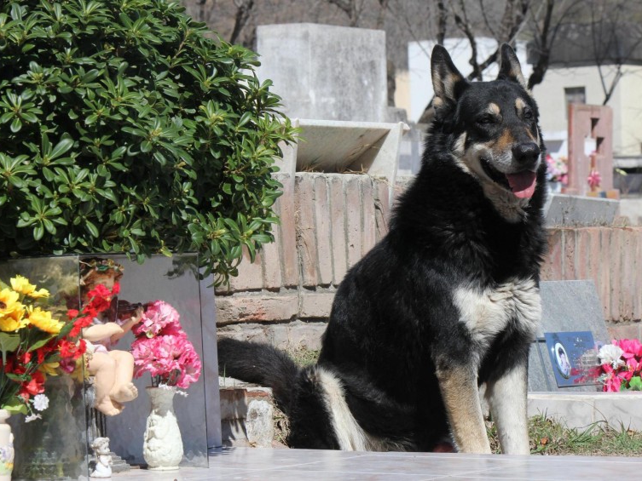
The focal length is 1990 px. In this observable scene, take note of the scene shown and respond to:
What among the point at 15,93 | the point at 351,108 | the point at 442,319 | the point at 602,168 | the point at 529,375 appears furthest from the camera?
the point at 602,168

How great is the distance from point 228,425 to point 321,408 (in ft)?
1.71

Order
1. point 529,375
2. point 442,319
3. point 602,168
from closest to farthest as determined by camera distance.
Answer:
point 442,319 < point 529,375 < point 602,168

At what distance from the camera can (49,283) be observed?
7.79 meters

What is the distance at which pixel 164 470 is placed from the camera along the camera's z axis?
28.2 ft

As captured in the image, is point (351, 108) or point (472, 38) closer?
point (351, 108)

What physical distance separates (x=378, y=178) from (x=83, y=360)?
273 inches

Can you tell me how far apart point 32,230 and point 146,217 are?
0.69 metres

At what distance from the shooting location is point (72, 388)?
778 centimetres

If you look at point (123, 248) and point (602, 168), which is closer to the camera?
point (123, 248)

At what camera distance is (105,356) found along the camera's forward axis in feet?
27.2

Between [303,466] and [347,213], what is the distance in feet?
18.2

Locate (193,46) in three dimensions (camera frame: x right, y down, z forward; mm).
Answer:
(-539, -824, 8453)

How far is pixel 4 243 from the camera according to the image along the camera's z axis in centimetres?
783

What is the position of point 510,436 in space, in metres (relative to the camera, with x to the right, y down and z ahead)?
(0.97, 1.00, 10.17)

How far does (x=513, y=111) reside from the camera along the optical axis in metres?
10.3

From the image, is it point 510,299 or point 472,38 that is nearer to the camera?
point 510,299

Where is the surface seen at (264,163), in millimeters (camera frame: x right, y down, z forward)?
(-247, -337, 8758)

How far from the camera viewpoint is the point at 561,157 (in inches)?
1702

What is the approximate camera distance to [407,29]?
57719 mm

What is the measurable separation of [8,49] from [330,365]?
4.10 m

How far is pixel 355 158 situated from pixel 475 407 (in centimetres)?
547

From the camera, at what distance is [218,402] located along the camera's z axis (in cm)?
1022
